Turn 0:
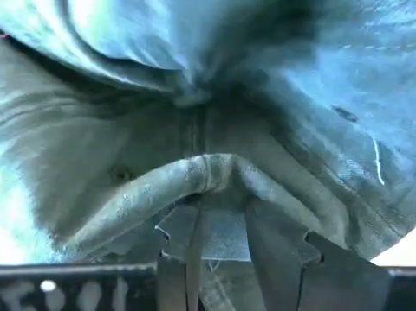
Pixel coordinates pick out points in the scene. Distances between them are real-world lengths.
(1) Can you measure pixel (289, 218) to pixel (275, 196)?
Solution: 1.8 cm.
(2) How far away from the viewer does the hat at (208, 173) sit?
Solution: 10.1 cm.
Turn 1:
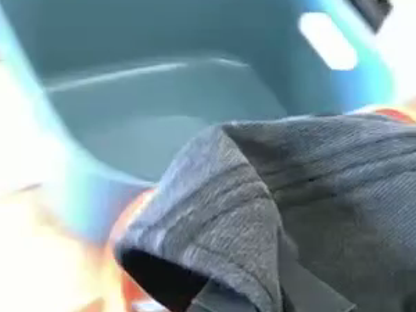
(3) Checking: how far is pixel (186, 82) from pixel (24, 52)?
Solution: 15.8 cm.
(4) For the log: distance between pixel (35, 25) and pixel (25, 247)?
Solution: 16.5 cm.
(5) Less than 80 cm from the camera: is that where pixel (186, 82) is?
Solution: Yes.
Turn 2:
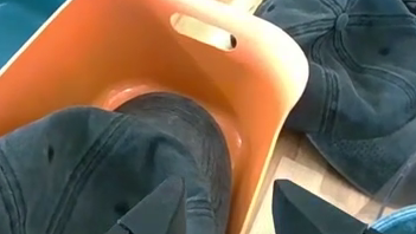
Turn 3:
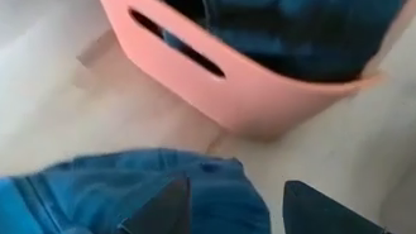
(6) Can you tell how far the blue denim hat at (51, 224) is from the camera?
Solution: 17.4 cm.
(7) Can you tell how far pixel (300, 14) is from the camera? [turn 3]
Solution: 19.9 cm.
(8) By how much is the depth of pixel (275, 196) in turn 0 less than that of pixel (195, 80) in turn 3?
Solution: 15.0 cm.
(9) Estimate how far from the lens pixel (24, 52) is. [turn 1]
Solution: 35.5 cm.
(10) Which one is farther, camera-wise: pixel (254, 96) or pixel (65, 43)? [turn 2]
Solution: Pixel (254, 96).
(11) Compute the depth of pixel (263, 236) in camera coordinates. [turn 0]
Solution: 8.4 cm.
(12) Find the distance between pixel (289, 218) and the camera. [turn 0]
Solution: 8.4 cm.
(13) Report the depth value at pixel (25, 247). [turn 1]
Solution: 30.6 cm.
